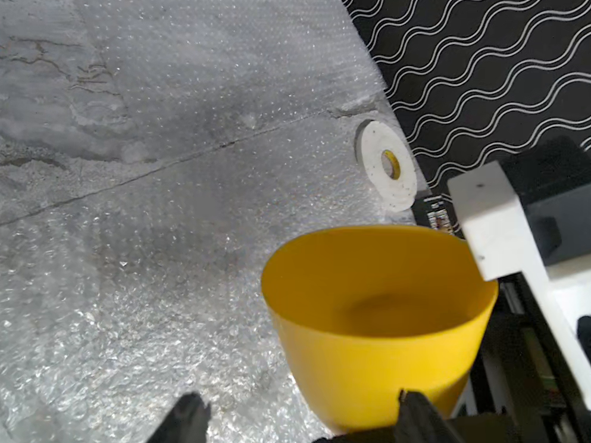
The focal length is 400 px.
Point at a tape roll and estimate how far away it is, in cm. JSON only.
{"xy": [383, 155], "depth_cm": 57.4}
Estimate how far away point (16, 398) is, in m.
0.229
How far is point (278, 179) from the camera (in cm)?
41.9
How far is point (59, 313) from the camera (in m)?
0.256
